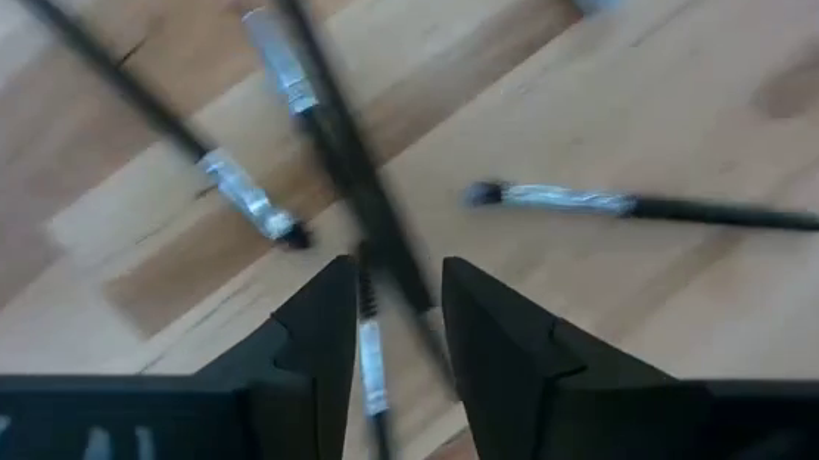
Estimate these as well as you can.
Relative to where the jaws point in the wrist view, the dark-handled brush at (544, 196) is 0.4 cm up.
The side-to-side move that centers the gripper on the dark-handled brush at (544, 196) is 4.7 cm to the right.
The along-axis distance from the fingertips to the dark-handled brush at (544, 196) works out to 4.6 cm.
